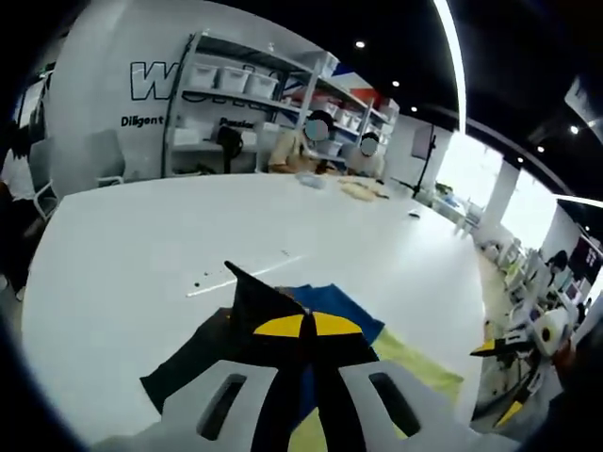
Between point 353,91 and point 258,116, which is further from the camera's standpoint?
point 353,91

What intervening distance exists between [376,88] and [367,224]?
4549 mm

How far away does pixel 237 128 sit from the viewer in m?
2.303

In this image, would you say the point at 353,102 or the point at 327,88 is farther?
the point at 353,102

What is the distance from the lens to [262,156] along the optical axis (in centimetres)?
153.6

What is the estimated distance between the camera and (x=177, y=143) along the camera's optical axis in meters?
1.376

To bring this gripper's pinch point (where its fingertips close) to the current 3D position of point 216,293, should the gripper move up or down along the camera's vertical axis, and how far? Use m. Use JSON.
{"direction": "down", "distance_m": 0.068}

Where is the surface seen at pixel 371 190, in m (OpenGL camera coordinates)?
(0.466, 0.251, -1.358)

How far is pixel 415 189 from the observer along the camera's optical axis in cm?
183.5

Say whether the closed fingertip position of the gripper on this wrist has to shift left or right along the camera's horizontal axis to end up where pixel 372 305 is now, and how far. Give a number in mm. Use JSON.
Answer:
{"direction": "right", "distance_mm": 145}

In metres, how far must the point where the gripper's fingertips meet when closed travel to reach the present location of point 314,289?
0.269

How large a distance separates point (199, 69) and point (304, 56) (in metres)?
1.693

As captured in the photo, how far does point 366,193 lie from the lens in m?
1.156

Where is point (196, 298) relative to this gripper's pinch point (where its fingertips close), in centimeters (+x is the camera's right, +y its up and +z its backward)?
(-18.3, -7.3, -16.1)

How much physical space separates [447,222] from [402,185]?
0.644m

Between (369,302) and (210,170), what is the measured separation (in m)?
2.360

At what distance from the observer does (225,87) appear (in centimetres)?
141.2

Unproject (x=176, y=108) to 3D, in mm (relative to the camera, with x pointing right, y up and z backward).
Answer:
(-1079, 976, -1191)

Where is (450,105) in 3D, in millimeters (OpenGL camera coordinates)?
(3529, 2929, -3246)

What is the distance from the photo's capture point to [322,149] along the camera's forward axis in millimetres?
3222

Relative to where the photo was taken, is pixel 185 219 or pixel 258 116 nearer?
pixel 185 219

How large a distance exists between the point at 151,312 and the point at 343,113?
10.505 feet

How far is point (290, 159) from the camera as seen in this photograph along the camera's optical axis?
1472 millimetres

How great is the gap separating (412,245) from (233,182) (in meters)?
0.789

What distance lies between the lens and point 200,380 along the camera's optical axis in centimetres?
4.6

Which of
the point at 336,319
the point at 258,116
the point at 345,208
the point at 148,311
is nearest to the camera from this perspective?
the point at 336,319

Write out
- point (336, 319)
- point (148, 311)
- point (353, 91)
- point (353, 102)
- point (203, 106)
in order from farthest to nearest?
point (353, 91), point (353, 102), point (203, 106), point (148, 311), point (336, 319)
